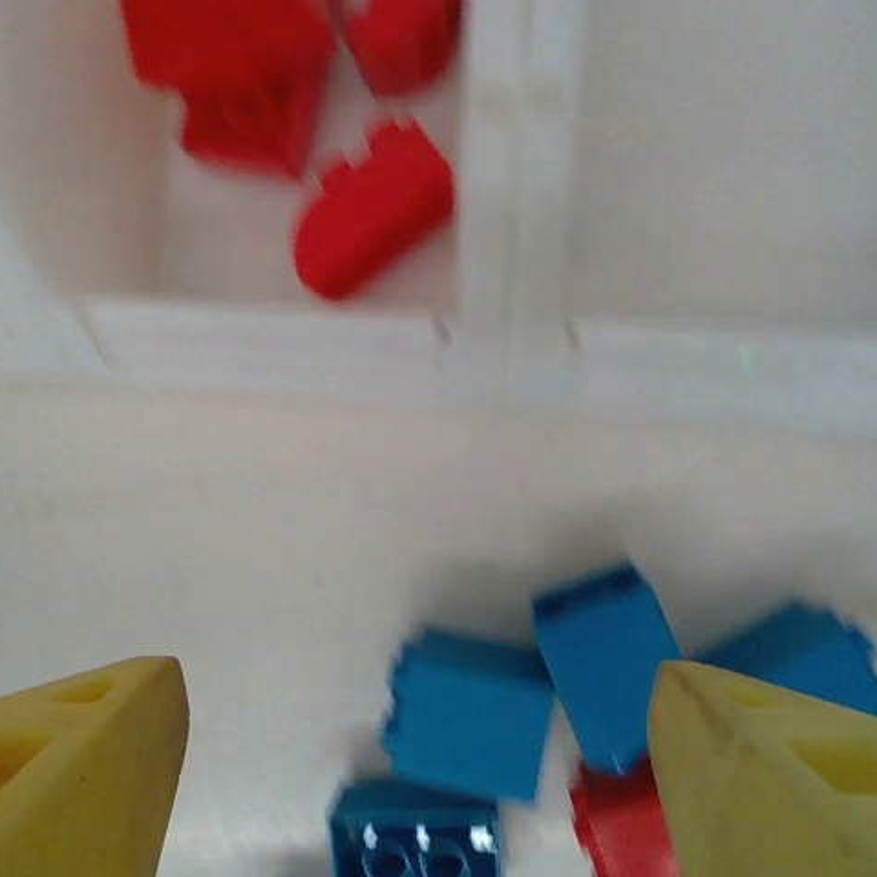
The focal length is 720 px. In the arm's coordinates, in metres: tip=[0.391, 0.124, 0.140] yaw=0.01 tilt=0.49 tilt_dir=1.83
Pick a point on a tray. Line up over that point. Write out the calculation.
Tray: pixel (523, 349)
Where the gripper would land: (472, 557)
Error right in the picture: about 0.015 m
Error up in the picture: about 0.055 m
Picture right, in the arm's axes = (cos(yaw), sin(yaw)) = (cos(0.01), sin(0.01)) = (1.000, 0.010)
Picture up, in the arm's axes = (-sin(yaw), cos(yaw)) = (-0.010, 1.000)
Move = error right * picture right + error up * picture up = 0.015 * (1.000, 0.010) + 0.055 * (-0.010, 1.000) = (0.014, 0.055) m
New position = tip + move = (0.391, 0.124) + (0.014, 0.055) = (0.405, 0.179) m
Length of the move = sqrt(0.014^2 + 0.055^2) = 0.057 m
Already lined up (within 0.02 m)? 0.057 >= 0.02, so no
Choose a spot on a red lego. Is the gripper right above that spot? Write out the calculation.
Red lego: pixel (623, 824)
Where the gripper would land: (472, 557)
Error right in the picture: about 0.039 m
Error up in the picture: about -0.061 m
Picture right, in the arm's axes = (cos(yaw), sin(yaw)) = (cos(0.01), sin(0.01)) = (1.000, 0.010)
Picture up, in the arm's axes = (-sin(yaw), cos(yaw)) = (-0.010, 1.000)
Move = error right * picture right + error up * picture up = 0.039 * (1.000, 0.010) + (-0.061) * (-0.010, 1.000) = (0.040, -0.061) m
New position = tip + move = (0.391, 0.124) + (0.040, -0.061) = (0.431, 0.063) m
Length of the move = sqrt(0.040^2 + (-0.061)^2) = 0.073 m
Lined up (within 0.02 m)? 0.073 >= 0.02, so no
